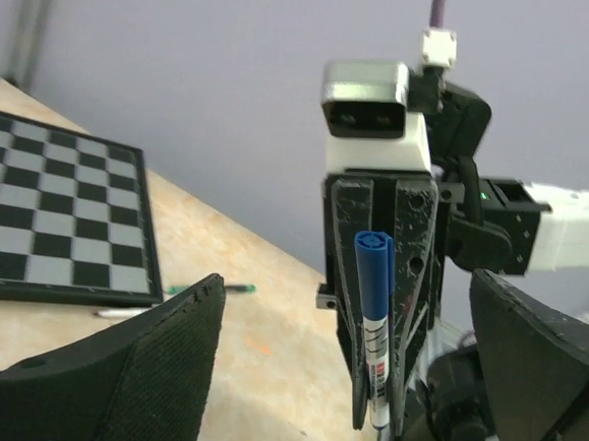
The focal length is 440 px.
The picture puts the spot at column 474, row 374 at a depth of 41 cm.
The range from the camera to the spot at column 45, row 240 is 48 cm.
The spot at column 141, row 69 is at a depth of 72 cm.
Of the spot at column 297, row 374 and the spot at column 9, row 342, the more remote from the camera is the spot at column 297, row 374.
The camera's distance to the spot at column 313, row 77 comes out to 65 cm.
